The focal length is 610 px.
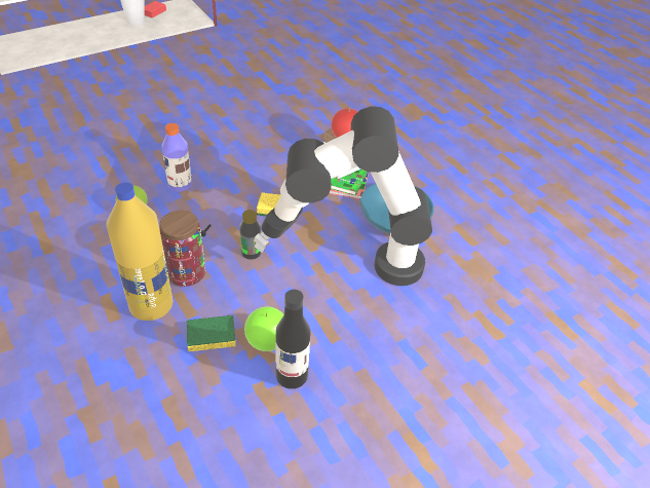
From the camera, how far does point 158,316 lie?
1224 millimetres

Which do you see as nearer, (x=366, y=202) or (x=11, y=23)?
(x=366, y=202)

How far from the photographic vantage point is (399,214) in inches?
47.00

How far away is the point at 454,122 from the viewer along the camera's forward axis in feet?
5.744

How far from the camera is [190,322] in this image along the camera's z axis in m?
1.195

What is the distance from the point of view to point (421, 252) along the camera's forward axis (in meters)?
1.344

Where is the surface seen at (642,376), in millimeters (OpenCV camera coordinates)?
(607, 253, 1195)

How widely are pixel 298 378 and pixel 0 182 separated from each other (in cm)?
91.4

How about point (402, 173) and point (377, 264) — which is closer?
point (402, 173)

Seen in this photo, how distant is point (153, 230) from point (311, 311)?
1.204 feet

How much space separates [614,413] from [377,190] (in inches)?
26.84

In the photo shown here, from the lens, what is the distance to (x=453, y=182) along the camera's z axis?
1567 millimetres

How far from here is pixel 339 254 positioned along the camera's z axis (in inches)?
54.06

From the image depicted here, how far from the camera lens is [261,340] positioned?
3.734ft

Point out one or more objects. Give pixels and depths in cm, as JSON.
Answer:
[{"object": "bottle", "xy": [293, 343], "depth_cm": 103.3}, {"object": "jar", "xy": [183, 248], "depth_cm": 119.7}]

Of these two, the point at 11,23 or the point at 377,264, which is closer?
the point at 377,264

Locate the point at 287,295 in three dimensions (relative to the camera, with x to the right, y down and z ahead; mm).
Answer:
(-61, 82, 990)

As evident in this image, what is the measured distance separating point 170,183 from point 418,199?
2.041 feet
